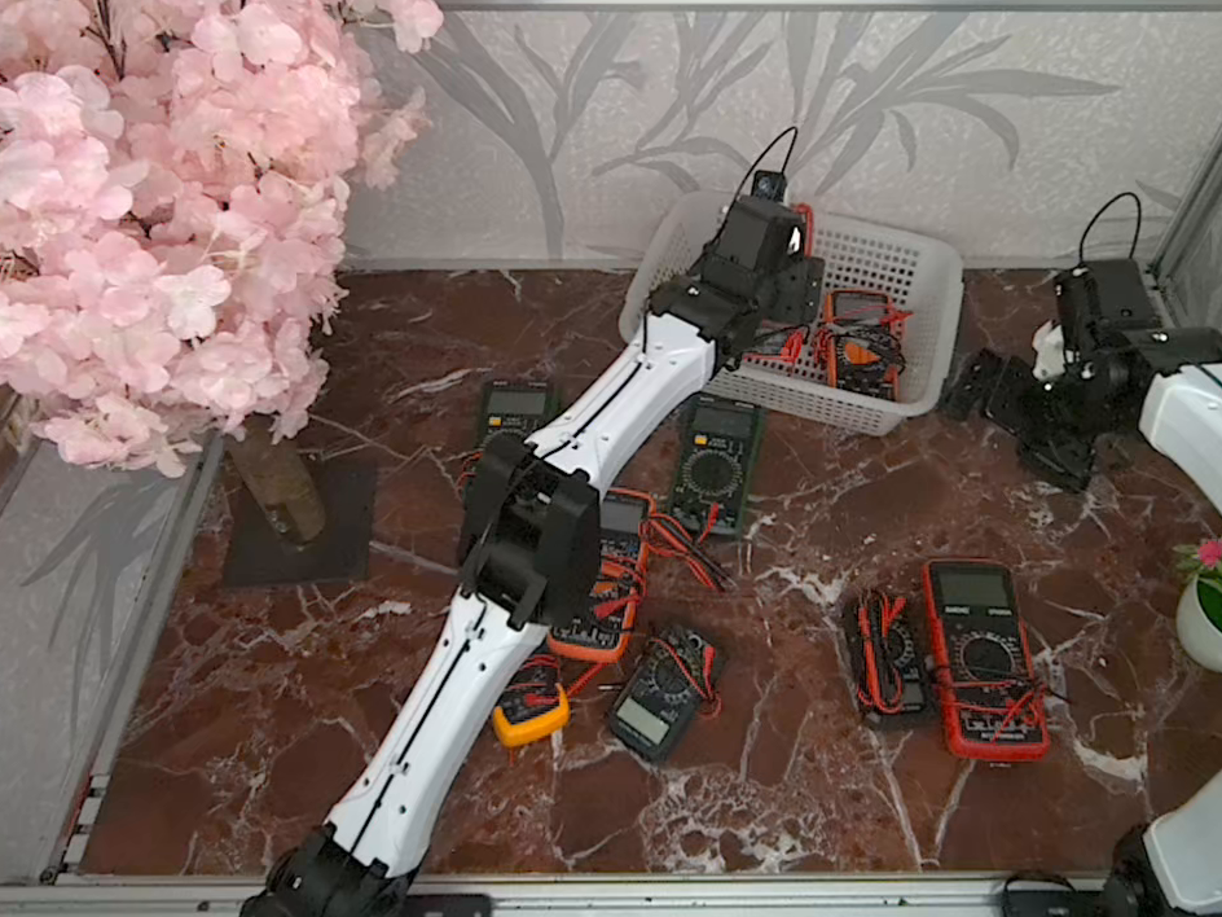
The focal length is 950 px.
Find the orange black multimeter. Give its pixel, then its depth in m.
(860, 346), 1.078 m
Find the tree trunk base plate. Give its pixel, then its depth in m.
(339, 552), 0.965 m
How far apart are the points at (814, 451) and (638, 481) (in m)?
0.198
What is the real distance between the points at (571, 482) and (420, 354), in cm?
54.8
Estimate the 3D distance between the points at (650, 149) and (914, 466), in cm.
48.1
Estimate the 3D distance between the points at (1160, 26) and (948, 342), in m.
0.408
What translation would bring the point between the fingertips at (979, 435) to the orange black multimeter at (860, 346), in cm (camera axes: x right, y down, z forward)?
-7.9, -8.6, 17.2
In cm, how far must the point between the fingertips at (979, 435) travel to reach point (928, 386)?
9.7
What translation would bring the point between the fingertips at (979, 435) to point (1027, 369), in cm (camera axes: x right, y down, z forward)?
1.4, -6.5, -8.5
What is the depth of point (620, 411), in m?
0.719
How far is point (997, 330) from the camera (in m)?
1.173
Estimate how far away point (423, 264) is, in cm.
124.6
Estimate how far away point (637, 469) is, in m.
1.045
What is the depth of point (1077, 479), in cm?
83.2
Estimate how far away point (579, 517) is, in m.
0.654
